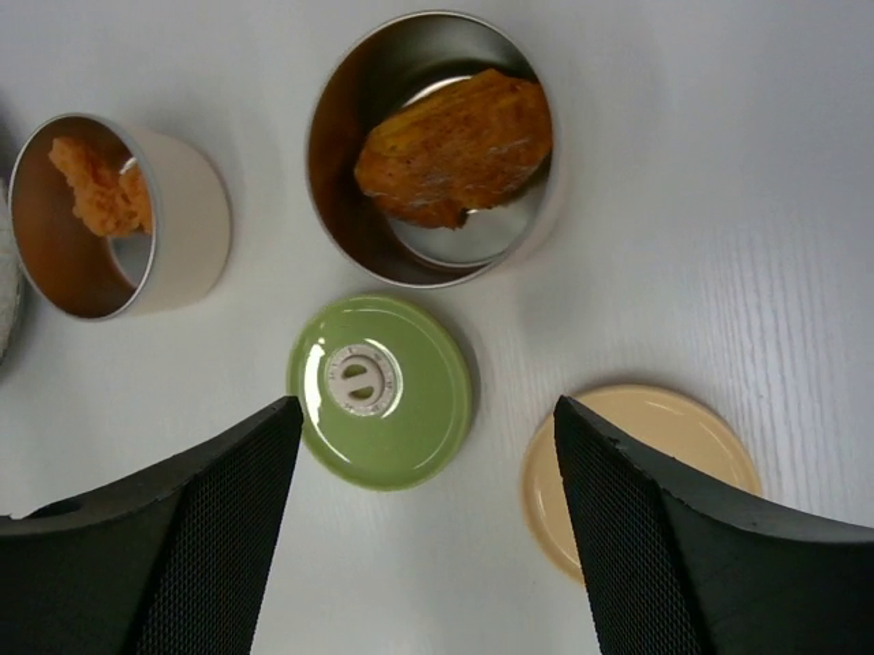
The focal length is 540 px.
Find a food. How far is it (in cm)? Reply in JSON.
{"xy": [459, 150], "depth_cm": 23.0}
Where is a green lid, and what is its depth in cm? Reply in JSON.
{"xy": [377, 374], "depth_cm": 31.0}
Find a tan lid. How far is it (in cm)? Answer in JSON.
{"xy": [663, 419], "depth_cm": 25.9}
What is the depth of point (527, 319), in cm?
28.4
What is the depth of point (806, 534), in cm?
6.2
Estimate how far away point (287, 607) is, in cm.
36.5
